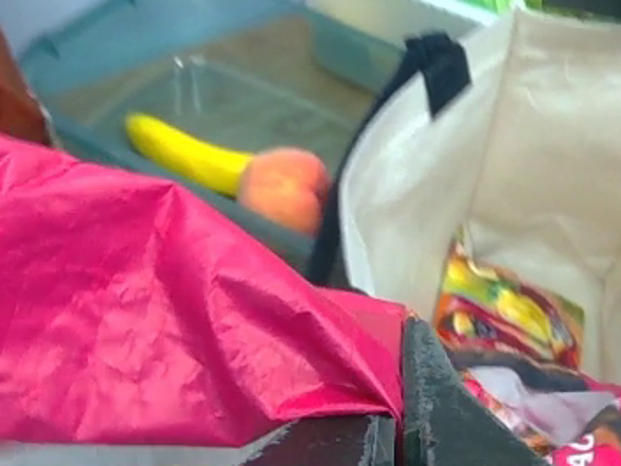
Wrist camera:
By my estimate, pixel column 194, row 167 is 64 cm from the camera.
From where the picture was taken, pixel column 60, row 43 is about 67 cm away.
The estimated depth of pixel column 620, row 442 from the camera is 15 cm.
The z-distance from the camera to pixel column 259, row 183 is 58 cm.
Out of pixel column 583, row 340 and pixel column 175, row 132, closest to the camera is pixel column 583, row 340.
Seen from the camera, pixel column 299, row 315 lies at a depth of 10 cm.
In the real scene, pixel column 299, row 315 and pixel column 60, row 43 are separated by 63 cm, point to point.
